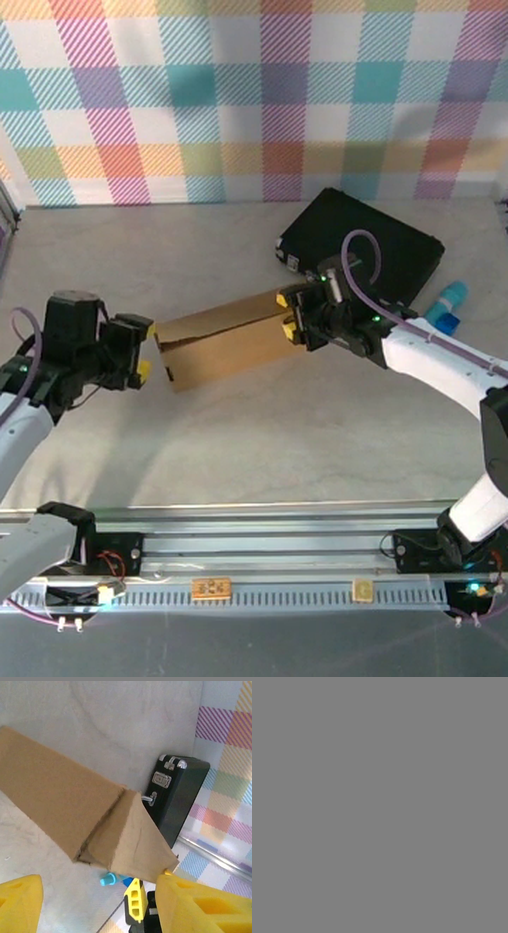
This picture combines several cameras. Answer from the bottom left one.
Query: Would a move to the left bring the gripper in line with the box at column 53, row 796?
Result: yep
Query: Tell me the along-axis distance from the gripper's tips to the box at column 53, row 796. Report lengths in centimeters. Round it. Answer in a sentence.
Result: To be level with the box at column 53, row 796, the gripper must still advance 6 cm.
